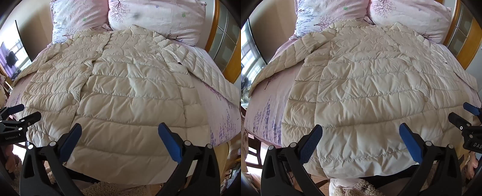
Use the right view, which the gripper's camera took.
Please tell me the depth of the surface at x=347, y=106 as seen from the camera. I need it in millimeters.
137 millimeters from the camera.
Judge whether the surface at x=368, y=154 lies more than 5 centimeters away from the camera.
Yep.
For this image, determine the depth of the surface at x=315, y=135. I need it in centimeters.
Looks like 8.7 centimeters.
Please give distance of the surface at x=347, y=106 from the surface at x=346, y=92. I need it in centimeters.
About 2.5 centimeters.
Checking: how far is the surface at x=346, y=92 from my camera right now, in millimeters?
Around 150 millimeters.
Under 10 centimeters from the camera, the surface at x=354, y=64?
Nope.
